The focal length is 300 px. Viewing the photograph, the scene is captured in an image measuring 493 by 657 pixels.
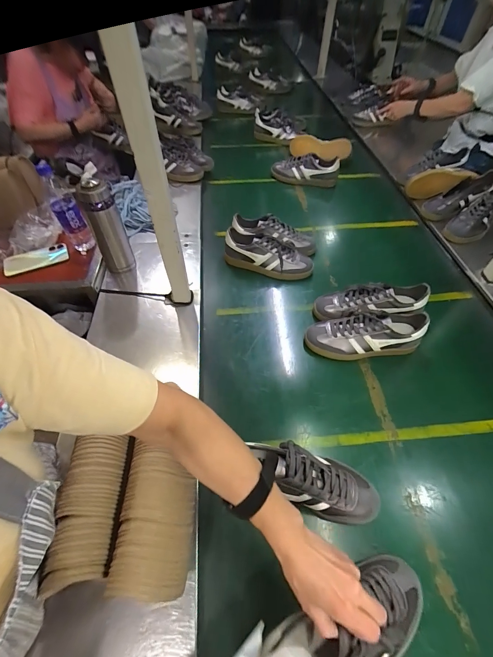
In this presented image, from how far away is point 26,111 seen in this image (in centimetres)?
118.9

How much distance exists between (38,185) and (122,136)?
66.9 centimetres

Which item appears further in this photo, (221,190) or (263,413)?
(221,190)

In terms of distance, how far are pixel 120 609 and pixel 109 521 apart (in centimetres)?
15.9

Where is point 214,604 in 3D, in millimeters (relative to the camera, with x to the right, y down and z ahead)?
(-49, 424, 455)

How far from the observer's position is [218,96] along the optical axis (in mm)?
1685

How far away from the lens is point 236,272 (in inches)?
35.63

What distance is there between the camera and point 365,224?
3.340 feet

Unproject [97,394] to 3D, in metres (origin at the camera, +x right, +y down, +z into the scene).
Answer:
(-0.119, 0.053, 0.237)

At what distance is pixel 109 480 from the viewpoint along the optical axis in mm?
393

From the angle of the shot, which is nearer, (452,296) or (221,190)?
(452,296)

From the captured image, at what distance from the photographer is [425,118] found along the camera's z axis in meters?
1.307

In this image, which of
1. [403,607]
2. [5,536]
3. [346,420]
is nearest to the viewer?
[5,536]

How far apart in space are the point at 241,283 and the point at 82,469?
620 millimetres

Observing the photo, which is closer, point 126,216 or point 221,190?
point 126,216

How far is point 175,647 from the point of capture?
39.6 cm

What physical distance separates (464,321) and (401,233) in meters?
0.360

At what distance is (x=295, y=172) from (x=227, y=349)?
803 mm

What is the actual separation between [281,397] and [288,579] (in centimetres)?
34.7

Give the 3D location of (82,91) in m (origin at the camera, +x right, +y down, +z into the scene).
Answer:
(-0.759, -1.095, 1.367)

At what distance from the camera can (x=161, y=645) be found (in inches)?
15.57

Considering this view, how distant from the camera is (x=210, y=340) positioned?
74.6 centimetres

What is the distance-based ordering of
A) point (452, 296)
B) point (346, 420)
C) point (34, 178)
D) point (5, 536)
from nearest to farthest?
point (5, 536) → point (346, 420) → point (452, 296) → point (34, 178)
